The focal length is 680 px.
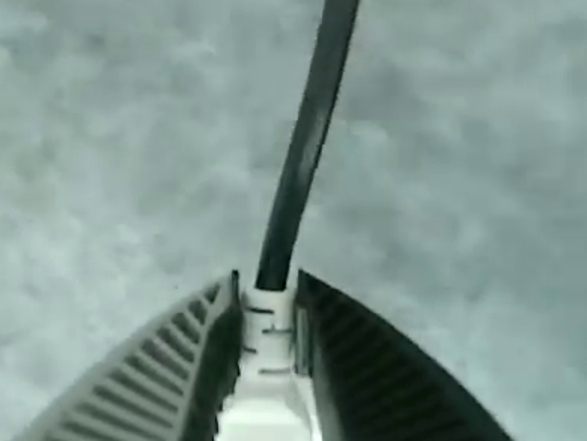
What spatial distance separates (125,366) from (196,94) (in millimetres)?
89

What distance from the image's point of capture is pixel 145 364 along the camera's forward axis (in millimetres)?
104

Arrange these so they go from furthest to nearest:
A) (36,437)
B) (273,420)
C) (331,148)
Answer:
(331,148) > (273,420) > (36,437)

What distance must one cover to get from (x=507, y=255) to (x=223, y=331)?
0.103 meters

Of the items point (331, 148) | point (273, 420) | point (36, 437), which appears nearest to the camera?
point (36, 437)

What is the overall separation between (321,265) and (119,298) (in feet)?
0.203

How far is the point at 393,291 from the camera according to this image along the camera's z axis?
0.198m

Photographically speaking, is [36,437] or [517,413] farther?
[517,413]

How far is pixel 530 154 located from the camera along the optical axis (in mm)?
174

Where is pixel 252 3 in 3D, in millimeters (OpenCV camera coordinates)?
(-10, -52, 162)

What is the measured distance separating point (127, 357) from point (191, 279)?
9.6 cm

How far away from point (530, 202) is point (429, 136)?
0.034 meters

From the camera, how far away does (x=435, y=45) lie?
6.37 inches

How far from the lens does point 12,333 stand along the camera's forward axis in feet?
0.707

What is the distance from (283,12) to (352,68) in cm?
2.2

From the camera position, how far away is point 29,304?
21.0cm

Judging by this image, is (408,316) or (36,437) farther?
(408,316)

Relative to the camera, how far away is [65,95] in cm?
17.7

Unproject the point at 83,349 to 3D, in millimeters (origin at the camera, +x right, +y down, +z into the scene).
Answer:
(-65, 40, 216)

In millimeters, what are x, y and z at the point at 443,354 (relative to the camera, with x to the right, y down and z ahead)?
(45, 41, 206)

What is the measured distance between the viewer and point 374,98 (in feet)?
0.557

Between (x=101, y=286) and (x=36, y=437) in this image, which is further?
(x=101, y=286)

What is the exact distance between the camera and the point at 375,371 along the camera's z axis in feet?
0.340
